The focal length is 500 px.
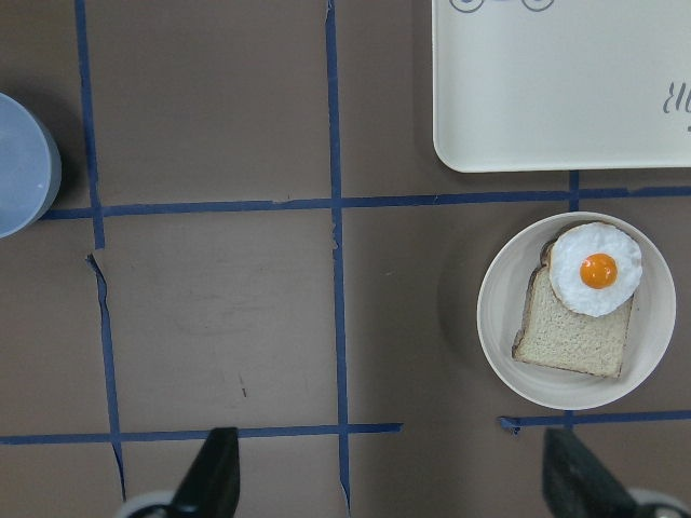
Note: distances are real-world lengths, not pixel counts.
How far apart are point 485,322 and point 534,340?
5.3 centimetres

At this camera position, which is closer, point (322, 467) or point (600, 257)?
point (600, 257)

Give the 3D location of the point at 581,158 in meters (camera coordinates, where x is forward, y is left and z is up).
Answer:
(0.503, -0.233, 0.101)

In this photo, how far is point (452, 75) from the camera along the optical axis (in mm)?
494

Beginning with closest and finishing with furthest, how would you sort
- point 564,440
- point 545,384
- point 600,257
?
point 564,440, point 600,257, point 545,384

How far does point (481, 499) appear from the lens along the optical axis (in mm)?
545

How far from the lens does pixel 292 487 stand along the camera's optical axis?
542 mm

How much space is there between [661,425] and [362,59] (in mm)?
500

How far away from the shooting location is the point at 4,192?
1.644 feet

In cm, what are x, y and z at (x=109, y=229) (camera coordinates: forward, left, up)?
(51.0, 24.6, 3.0)

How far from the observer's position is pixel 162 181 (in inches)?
19.90

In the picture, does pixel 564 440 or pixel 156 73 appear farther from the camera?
pixel 156 73

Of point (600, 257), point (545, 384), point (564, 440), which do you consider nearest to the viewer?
point (564, 440)

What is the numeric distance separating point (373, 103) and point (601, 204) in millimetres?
256

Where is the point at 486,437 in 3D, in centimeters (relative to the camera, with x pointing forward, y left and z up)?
(53.7, -14.6, -19.3)

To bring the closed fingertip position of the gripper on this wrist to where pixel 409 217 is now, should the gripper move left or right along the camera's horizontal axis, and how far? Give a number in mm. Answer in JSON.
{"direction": "right", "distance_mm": 49}

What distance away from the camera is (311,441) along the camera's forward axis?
0.54 metres

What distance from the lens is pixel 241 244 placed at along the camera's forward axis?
0.51 m

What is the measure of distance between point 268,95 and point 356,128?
94 millimetres

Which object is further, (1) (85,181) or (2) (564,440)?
(1) (85,181)

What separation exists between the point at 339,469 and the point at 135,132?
41.2 centimetres

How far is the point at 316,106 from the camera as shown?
498 millimetres

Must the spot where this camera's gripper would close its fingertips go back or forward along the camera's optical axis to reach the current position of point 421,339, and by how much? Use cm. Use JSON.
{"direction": "forward", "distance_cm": 36.5}

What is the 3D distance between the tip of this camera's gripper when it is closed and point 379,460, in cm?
41.2

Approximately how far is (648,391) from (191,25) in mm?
605

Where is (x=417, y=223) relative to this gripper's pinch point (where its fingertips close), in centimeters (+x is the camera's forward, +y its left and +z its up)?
(35.1, -5.7, 9.4)

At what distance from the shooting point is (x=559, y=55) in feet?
1.61
